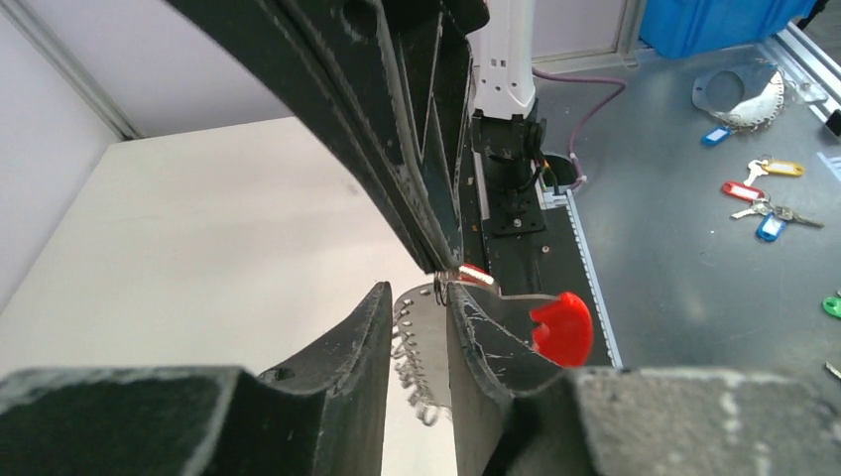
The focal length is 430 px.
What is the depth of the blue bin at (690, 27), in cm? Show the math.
Actual size ≈ 23.2 cm
Edge pixels: (641, 29), (781, 29)
Size in the image = 781 − 641 = 140 px
Depth = focal length × actual size ÷ size in the image = 430 × 23.2 ÷ 140 = 71.3 cm
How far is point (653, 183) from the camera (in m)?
0.591
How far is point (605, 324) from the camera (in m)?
0.483
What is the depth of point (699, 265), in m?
0.509
